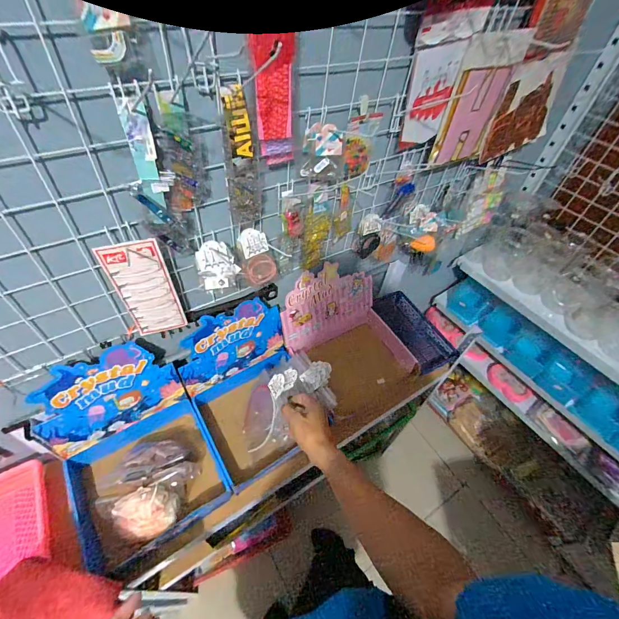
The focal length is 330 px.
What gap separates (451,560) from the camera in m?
0.408

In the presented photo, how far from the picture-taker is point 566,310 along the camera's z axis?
1.022 metres

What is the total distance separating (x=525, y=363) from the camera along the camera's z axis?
45.54 inches

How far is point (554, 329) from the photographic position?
103.7cm

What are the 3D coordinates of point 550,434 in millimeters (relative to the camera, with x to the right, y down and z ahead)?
(850, 439, 1175)

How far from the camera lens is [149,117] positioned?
0.397m

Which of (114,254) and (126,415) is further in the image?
(126,415)

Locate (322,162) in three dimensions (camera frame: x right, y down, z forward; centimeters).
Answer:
(2.0, -23.6, 53.6)

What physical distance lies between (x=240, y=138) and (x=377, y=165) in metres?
0.313

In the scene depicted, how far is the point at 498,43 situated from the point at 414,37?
0.175m

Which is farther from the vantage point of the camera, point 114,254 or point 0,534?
point 0,534

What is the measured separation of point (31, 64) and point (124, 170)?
13.0 cm

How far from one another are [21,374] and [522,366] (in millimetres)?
1374

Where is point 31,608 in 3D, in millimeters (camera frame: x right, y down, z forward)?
(-358, 384, 429)

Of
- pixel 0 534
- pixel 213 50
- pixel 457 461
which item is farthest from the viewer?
pixel 457 461

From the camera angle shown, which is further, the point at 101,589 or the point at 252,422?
the point at 252,422

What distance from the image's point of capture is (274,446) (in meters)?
0.725

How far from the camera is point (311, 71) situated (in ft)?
1.543

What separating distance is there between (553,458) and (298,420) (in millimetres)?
1171

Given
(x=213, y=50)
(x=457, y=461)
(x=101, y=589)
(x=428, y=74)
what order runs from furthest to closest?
(x=457, y=461)
(x=428, y=74)
(x=101, y=589)
(x=213, y=50)

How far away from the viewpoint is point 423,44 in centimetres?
51.5

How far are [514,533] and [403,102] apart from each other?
5.099 ft

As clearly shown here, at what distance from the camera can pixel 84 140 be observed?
1.277 ft
